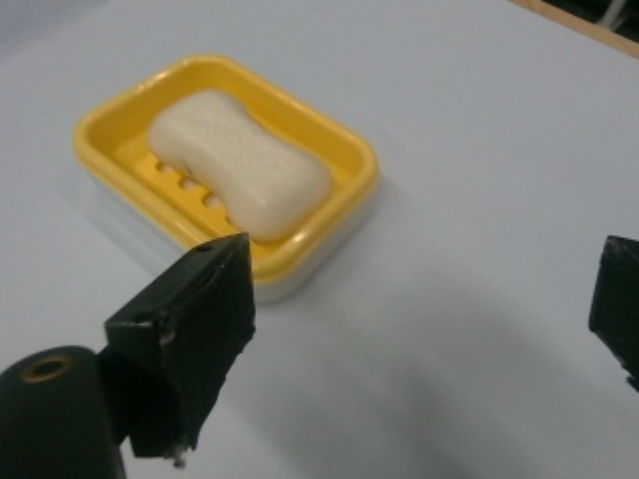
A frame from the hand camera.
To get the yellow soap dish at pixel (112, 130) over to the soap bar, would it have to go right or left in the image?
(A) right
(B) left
A
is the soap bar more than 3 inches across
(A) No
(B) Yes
A
